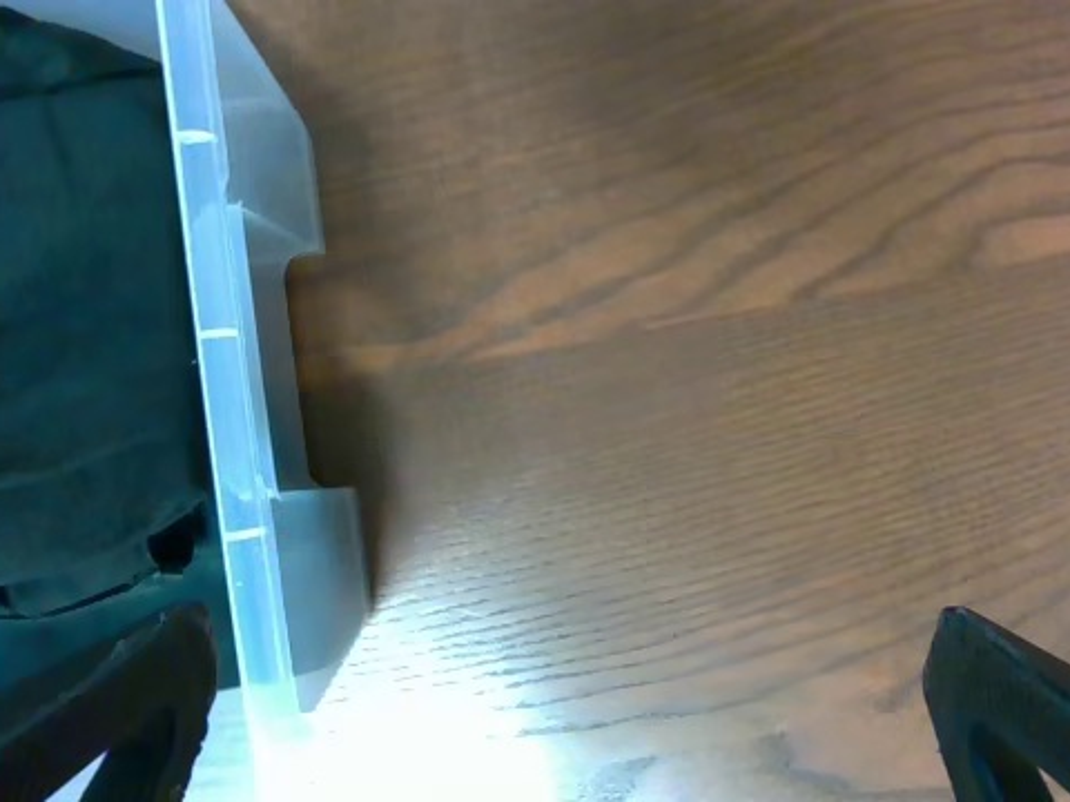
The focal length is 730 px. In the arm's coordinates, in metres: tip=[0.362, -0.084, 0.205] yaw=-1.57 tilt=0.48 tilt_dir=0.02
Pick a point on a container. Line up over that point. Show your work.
Container: at (210, 101)
Where the gripper would land: (575, 507)
Offset right in the image: about -0.097 m
Offset up in the image: about 0.118 m
Image right, in the arm's axes = (cos(yaw), sin(yaw)) = (cos(-1.57), sin(-1.57)) = (0.001, -1.000)
Image up, in the arm's axes = (-sin(yaw), cos(yaw)) = (1.000, 0.001)
Move = offset right * image right + offset up * image up = -0.097 * (0.001, -1.000) + 0.118 * (1.000, 0.001) = (0.118, 0.097) m
New position = tip + move = (0.362, -0.084) + (0.118, 0.097) = (0.480, 0.013) m
Length of the move = sqrt(0.118^2 + 0.097^2) = 0.153 m
Lined up before moving (within 0.02 m)? 0.153 >= 0.02, so no
